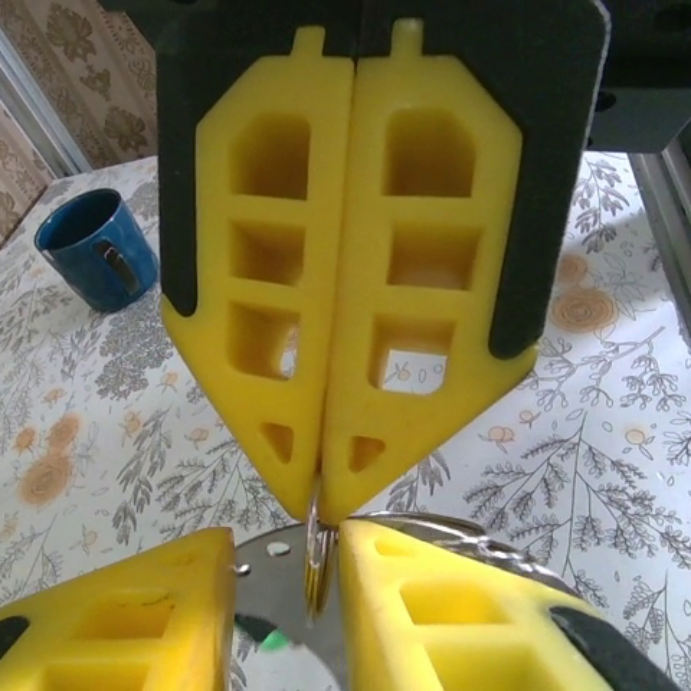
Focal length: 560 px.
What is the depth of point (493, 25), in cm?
6.0
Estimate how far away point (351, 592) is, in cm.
8.0
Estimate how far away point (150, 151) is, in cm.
82.7
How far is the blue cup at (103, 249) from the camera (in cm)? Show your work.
Actual size ≈ 8.2 cm
Edges: (63, 278), (137, 225)
Apparent size = √((137 − 63)² + (278 − 225)²) = 91 px
Distance from the camera = focal length × actual size ÷ apparent size = 560 × 8.2 ÷ 91 = 50.5 cm
